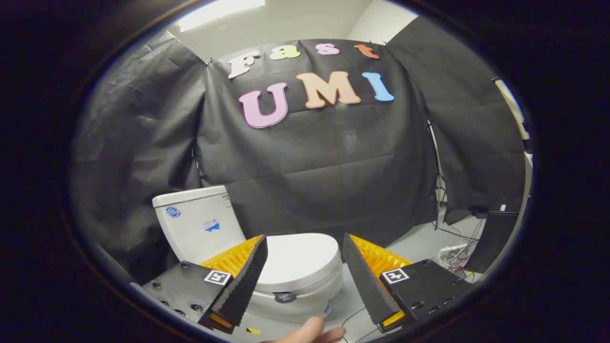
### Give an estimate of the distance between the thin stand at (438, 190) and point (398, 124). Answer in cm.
Around 64.3 cm

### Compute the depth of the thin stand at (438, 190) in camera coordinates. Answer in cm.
Around 85.6 cm

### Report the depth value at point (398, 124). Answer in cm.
Around 77.5 cm

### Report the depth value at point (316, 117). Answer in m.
Around 0.798 m

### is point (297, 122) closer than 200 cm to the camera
Yes

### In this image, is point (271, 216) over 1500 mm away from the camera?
No

